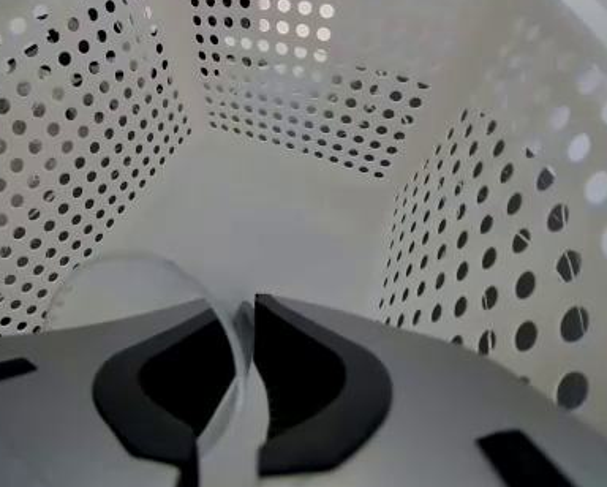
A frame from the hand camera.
Input: Range to the surface at (86, 3) (millimetres)? A rough figure will do. Digits only.
Output: 57
Input: Range to the surface at (212, 56) (millimetres)? A rough figure will do. Digits only.
Output: 156
Input: Range to the surface at (68, 11) (millimetres)? A rough figure will do. Digits only.
Output: 51
Input: Range to the surface at (433, 109) (millimetres)? A rough figure will do. Digits only.
Output: 160
Input: Range to the surface at (353, 86) (millimetres)? A rough figure will do. Digits only.
Output: 163
Input: Range to the surface at (177, 60) (millimetres)? A rough figure will do. Digits only.
Output: 151
Input: Distance of the surface at (144, 13) from camera < 50 millimeters?
Output: No
Input: The surface at (68, 11) is how far from the surface at (212, 56) (millimetres)? A rough figure will do. Digits only.
Output: 124
